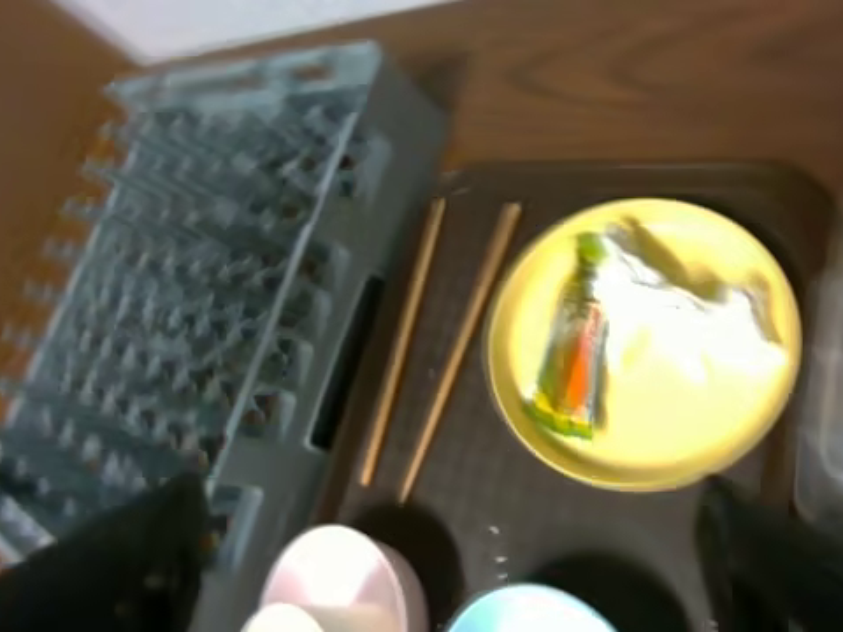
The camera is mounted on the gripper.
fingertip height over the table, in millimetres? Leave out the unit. 263
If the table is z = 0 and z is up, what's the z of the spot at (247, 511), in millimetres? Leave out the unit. 44
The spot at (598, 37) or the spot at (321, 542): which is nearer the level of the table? spot at (598, 37)
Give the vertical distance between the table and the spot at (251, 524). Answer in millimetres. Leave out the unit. 35
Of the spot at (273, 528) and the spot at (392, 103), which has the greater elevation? spot at (392, 103)
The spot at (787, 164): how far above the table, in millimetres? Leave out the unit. 0
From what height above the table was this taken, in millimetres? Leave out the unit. 352
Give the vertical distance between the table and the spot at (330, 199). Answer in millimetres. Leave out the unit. 79
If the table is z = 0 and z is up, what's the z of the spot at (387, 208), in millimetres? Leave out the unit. 25
